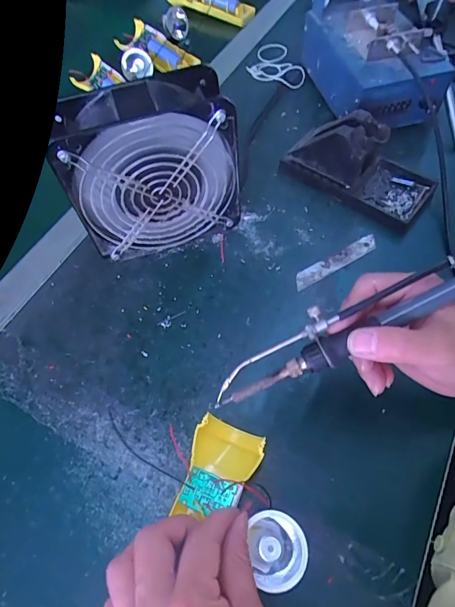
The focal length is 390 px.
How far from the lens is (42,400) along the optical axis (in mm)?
337

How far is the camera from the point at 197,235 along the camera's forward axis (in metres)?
0.407

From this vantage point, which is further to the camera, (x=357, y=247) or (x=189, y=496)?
(x=357, y=247)

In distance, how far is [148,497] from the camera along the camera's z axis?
296 mm

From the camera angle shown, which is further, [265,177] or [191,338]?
[265,177]

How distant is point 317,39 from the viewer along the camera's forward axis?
0.494m

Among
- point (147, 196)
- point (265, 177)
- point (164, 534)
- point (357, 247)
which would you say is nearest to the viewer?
point (164, 534)

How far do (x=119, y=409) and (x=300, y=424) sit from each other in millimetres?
152

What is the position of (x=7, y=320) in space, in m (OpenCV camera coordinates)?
(-0.213, 0.017, 0.379)

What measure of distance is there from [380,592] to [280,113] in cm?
50.2

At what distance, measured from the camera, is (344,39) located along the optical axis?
46.6cm

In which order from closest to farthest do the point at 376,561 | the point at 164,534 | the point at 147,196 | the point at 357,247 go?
the point at 164,534 → the point at 376,561 → the point at 147,196 → the point at 357,247

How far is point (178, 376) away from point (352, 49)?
420mm

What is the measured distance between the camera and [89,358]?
0.354 metres

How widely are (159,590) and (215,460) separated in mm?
115

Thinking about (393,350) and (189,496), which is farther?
(189,496)

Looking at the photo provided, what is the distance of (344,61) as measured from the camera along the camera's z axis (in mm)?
453

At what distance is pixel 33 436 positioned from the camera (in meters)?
0.322

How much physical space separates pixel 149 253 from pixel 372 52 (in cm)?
32.8

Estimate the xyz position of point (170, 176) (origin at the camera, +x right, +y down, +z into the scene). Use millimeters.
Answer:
(-48, -108, 333)

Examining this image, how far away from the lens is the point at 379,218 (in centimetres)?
41.7

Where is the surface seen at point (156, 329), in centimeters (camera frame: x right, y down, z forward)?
(-6.7, 2.4, 36.7)

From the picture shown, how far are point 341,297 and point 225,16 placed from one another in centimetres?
52.2
